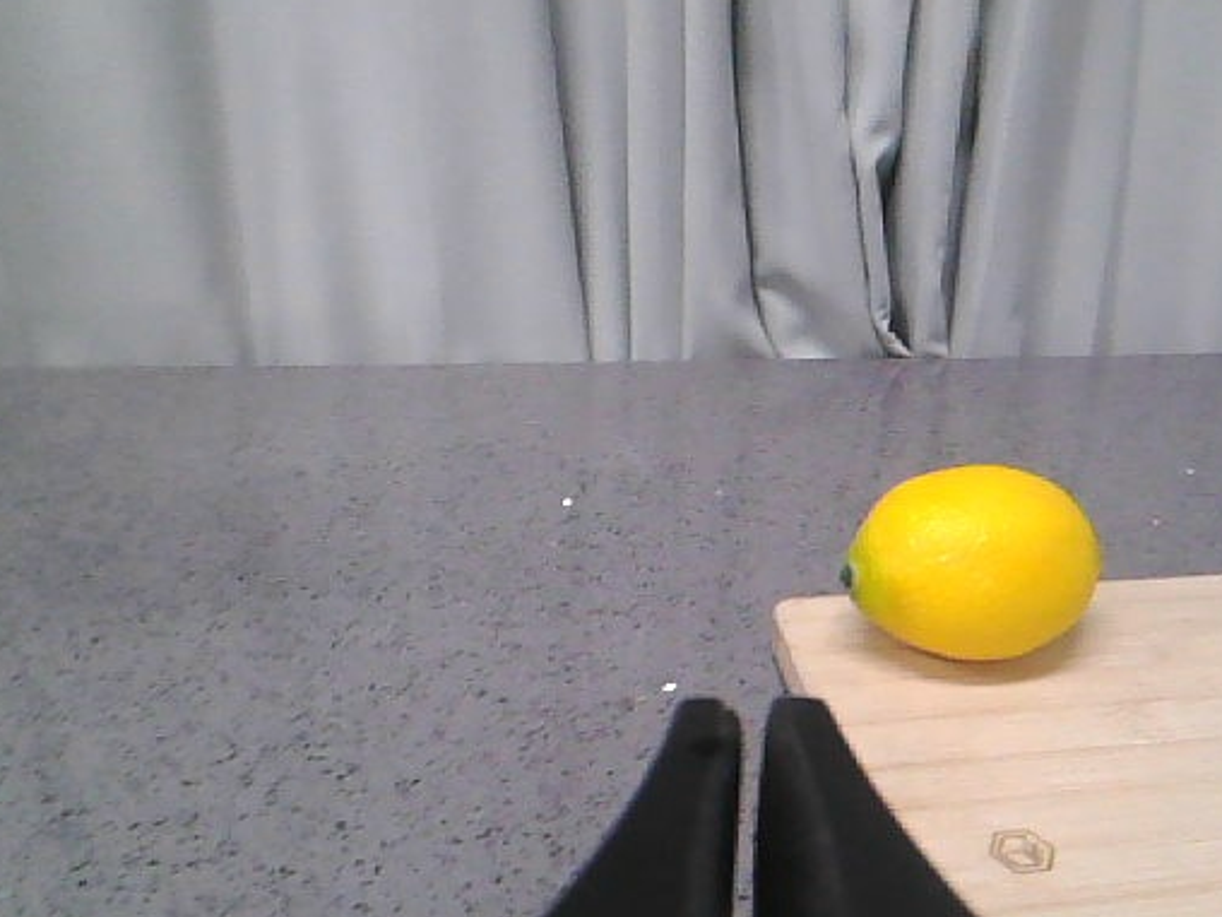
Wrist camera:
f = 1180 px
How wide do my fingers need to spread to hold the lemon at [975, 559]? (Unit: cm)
I'd put it at 7.8 cm.
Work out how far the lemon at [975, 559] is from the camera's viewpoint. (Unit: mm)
It's about 373 mm away.
